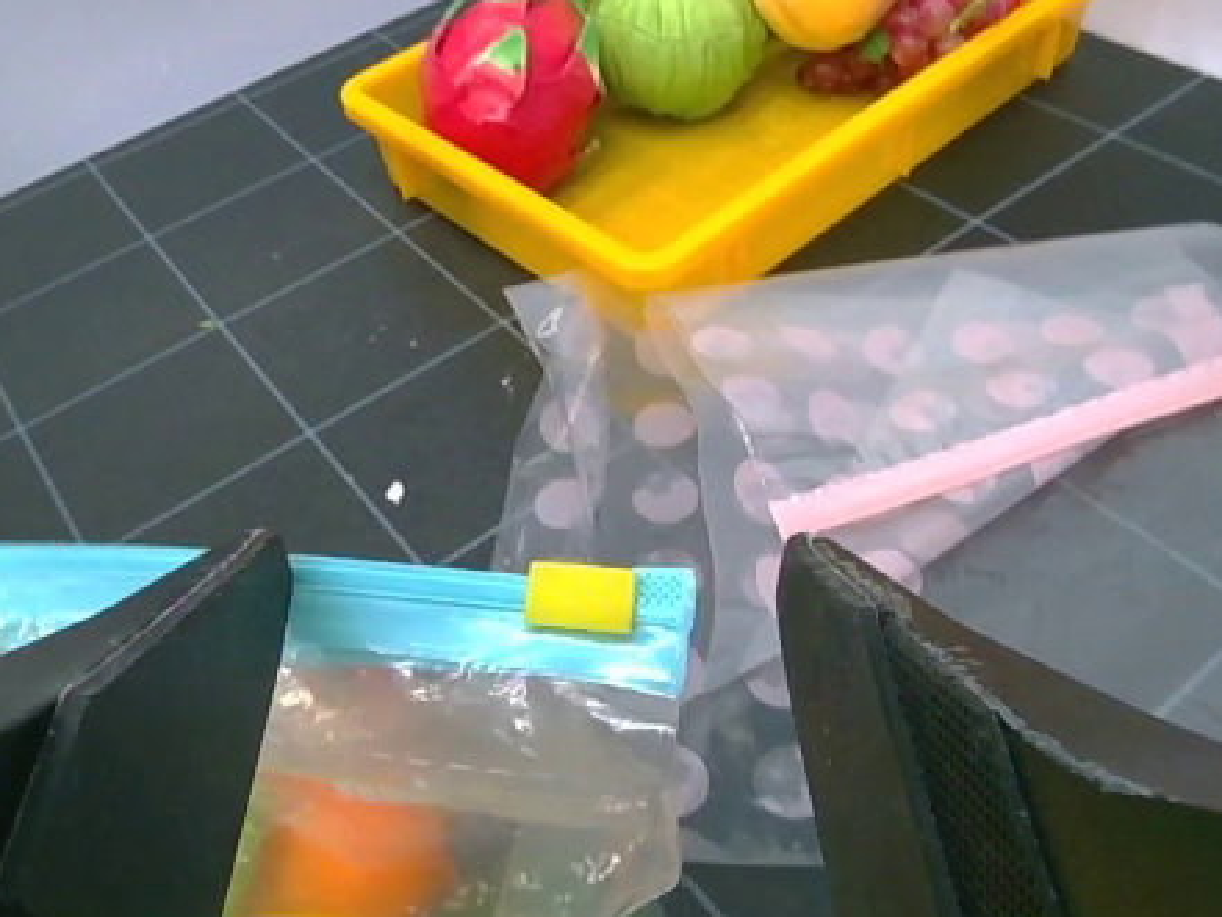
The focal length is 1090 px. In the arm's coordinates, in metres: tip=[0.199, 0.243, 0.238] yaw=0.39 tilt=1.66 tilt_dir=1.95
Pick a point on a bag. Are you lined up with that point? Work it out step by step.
Bag: pixel (466, 757)
Spot straight below the gripper: (531, 590)
Gap right in the image ≈ -0.014 m
Gap up in the image ≈ -0.010 m
Image right, in the arm's axes = (cos(yaw), sin(yaw)) = (cos(0.39), sin(0.39)) = (0.925, 0.380)
Image up, in the arm's axes = (-sin(yaw), cos(yaw)) = (-0.380, 0.925)
Move = gap right · image right + gap up · image up = -0.014 · (0.925, 0.380) + (-0.010) · (-0.380, 0.925) = (-0.009, -0.015) m
Target = tip + move = (0.199, 0.243) + (-0.009, -0.015) = (0.190, 0.228) m
Distance to move = √((-0.009)² + (-0.015)²) = 0.017 m
Lined up (within 0.02 m)? 0.017 < 0.02, so yes
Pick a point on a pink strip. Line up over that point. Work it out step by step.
Pink strip: pixel (840, 502)
Spot straight below the gripper: (531, 590)
Gap right in the image ≈ 0.086 m
Gap up in the image ≈ 0.174 m
Image right, in the arm's axes = (cos(yaw), sin(yaw)) = (cos(0.39), sin(0.39)) = (0.925, 0.380)
Image up, in the arm's axes = (-sin(yaw), cos(yaw)) = (-0.380, 0.925)
Move = gap right · image right + gap up · image up = 0.086 · (0.925, 0.380) + 0.174 · (-0.380, 0.925) = (0.013, 0.194) m
Target = tip + move = (0.199, 0.243) + (0.013, 0.194) = (0.212, 0.437) m
Distance to move = √(0.013² + 0.194²) = 0.194 m
Lined up already (within 0.02 m)? 0.194 ≥ 0.02, so no
